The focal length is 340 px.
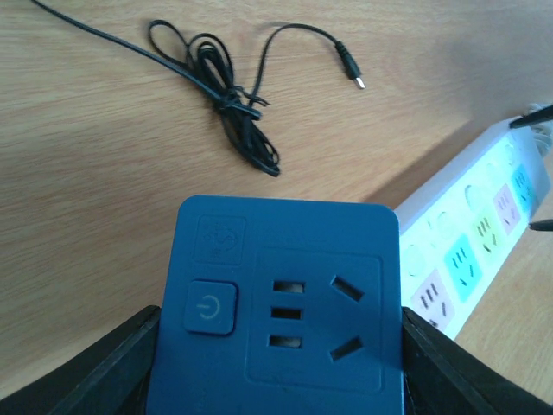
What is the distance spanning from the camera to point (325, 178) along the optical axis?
0.205 m

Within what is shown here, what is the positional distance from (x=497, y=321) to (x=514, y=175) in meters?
0.125

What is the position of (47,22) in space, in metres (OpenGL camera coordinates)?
(-0.092, 0.074, -0.136)

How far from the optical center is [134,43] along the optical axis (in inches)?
6.06

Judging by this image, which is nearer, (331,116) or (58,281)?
(58,281)

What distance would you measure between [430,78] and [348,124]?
0.395 feet

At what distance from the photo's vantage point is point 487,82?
13.64 inches

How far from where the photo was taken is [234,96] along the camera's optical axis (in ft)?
0.537

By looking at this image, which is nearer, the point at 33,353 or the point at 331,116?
the point at 33,353

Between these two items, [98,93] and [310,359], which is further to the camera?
[98,93]

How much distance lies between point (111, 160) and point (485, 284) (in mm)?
240

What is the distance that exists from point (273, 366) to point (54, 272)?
0.312 feet

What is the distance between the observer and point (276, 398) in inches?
2.96

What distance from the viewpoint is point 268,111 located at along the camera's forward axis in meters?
0.189

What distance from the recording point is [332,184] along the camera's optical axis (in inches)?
8.16

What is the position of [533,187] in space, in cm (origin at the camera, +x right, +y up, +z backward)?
(23.0, 1.6, -29.7)

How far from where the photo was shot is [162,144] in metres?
0.154

